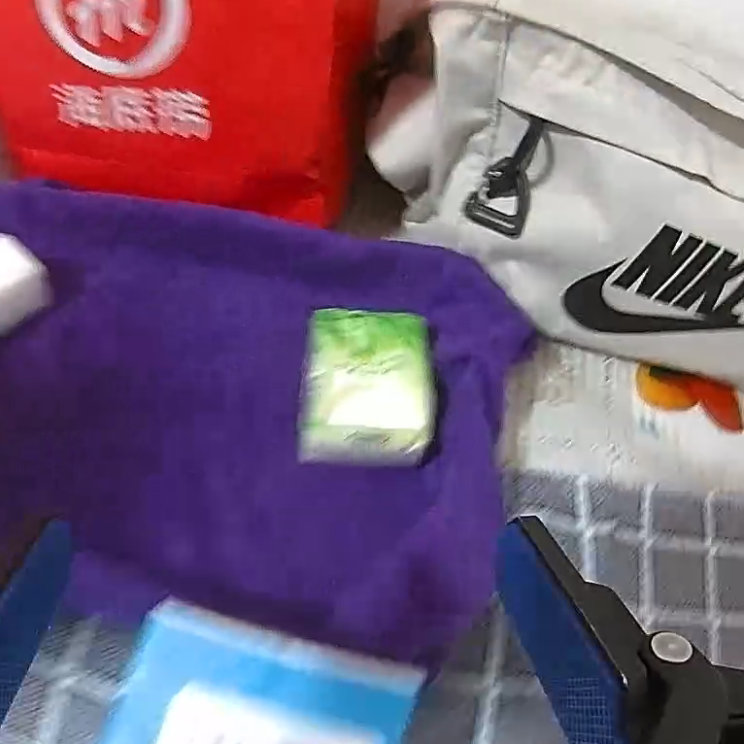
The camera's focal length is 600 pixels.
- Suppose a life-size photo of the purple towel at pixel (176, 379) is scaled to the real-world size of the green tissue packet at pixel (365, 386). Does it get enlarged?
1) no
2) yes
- 1) no
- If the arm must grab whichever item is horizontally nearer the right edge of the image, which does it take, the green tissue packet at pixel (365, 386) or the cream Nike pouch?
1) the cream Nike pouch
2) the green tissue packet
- 1) the cream Nike pouch
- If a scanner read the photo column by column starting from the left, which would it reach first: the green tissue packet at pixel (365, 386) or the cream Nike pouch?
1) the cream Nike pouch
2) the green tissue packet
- 2) the green tissue packet
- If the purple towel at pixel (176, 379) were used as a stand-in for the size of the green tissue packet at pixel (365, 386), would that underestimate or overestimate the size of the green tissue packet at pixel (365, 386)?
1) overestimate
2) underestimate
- 1) overestimate
